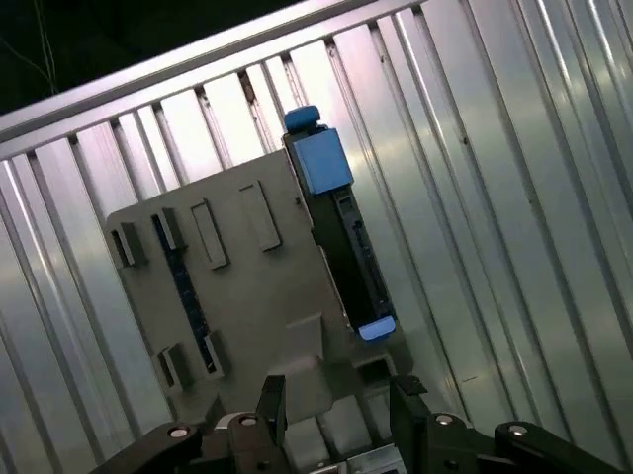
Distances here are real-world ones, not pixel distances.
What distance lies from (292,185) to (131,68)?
0.175 m

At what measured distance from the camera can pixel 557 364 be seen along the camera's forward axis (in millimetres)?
343

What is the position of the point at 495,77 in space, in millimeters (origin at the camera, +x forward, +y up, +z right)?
(339, 143, 157)

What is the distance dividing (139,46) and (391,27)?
1.107 m

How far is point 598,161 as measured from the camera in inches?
13.34

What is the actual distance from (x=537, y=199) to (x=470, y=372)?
16.3 centimetres

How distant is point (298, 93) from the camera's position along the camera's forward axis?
342mm

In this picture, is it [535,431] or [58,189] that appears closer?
[535,431]

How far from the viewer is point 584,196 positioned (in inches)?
13.40

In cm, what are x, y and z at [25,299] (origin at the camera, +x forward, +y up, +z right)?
(34.6, -5.2, -25.8)

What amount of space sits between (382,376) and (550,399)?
0.535 feet

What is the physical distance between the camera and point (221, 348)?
33.1 cm

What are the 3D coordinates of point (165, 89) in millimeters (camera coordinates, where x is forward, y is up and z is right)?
(339, 133, -129)

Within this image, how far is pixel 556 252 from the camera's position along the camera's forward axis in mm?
342

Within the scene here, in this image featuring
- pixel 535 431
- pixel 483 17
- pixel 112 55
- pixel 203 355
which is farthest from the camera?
pixel 112 55

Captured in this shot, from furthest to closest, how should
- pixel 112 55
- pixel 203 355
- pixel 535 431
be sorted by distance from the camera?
pixel 112 55 > pixel 203 355 > pixel 535 431

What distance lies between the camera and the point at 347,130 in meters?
0.340

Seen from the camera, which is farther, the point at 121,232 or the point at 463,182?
the point at 463,182

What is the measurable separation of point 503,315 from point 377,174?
167 mm

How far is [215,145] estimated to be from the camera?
0.343m

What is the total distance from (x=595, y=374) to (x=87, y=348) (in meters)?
0.453

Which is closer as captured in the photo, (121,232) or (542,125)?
(121,232)

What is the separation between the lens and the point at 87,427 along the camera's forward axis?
35.0 centimetres
